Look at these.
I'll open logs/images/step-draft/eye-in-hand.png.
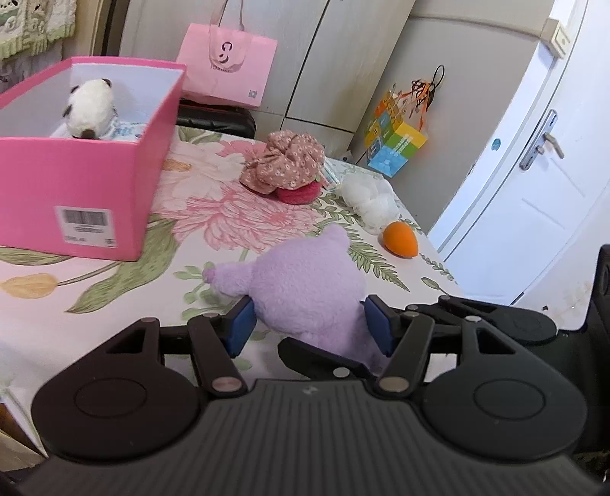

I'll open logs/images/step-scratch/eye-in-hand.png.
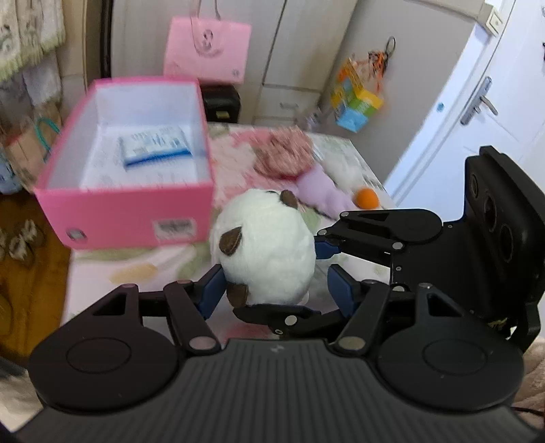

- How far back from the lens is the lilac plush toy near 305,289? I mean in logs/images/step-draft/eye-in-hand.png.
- 14.4 centimeters
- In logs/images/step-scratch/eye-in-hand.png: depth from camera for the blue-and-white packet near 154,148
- 38.6 centimeters
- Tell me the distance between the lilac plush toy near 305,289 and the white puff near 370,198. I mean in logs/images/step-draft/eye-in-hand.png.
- 25.2 centimeters
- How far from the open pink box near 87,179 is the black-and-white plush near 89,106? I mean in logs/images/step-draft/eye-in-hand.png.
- 19.2 centimeters
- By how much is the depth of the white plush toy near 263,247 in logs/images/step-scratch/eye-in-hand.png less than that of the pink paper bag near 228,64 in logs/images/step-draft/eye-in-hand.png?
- 63.3 centimeters
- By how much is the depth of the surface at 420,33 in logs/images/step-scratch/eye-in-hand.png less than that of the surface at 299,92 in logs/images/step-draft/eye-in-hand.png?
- 39.9 centimeters
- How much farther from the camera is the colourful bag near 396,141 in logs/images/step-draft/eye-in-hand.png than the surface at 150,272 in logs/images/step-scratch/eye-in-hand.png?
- 54.3 centimeters
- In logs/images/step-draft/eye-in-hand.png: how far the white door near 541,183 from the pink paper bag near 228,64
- 111.2 centimeters
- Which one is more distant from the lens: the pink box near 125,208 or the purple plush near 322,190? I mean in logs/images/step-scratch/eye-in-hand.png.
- the purple plush
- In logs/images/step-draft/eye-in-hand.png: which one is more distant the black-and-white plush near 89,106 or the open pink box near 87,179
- the black-and-white plush
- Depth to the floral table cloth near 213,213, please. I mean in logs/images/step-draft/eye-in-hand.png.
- 29.3 centimeters
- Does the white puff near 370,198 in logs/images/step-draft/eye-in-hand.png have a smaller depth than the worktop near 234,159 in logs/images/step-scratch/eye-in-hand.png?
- yes
